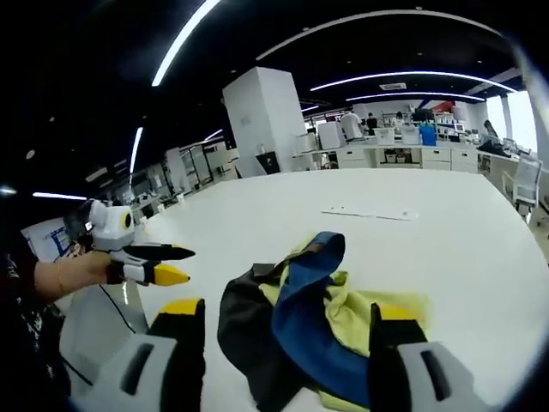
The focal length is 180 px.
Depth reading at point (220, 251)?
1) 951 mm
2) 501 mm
2) 501 mm

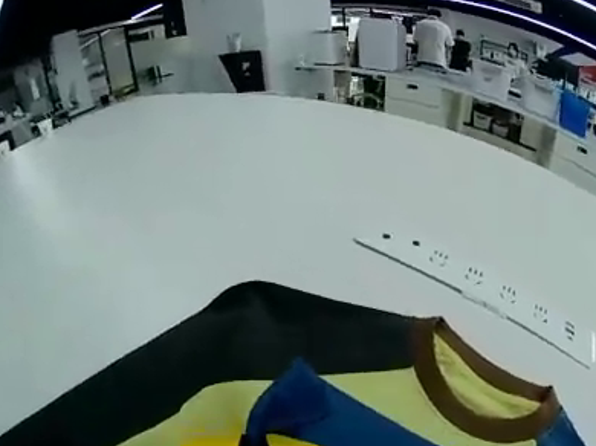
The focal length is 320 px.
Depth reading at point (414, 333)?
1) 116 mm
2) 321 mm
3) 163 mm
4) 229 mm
4) 229 mm

